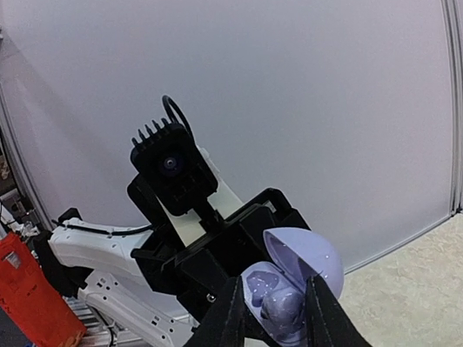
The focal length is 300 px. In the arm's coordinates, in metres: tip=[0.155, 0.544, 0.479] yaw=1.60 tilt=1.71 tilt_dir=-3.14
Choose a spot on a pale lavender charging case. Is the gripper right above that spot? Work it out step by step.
Pale lavender charging case: at (274, 288)
Going straight down, the gripper lands at: (276, 295)
Gap right in the image: about -0.001 m
Gap up in the image: about 0.008 m
Image right, in the arm's axes = (cos(yaw), sin(yaw)) = (cos(1.60), sin(1.60)) = (-0.029, 1.000)
Image up, in the arm's axes = (-sin(yaw), cos(yaw)) = (-1.000, -0.029)
Move = gap right * image right + gap up * image up = -0.001 * (-0.029, 1.000) + 0.008 * (-1.000, -0.029) = (-0.008, -0.001) m
Goal = tip + move = (0.155, 0.544) + (-0.008, -0.001) = (0.147, 0.543) m
Distance to move = sqrt((-0.008)^2 + (-0.001)^2) = 0.008 m
Lined up (within 0.02 m)? 0.008 < 0.02, so yes
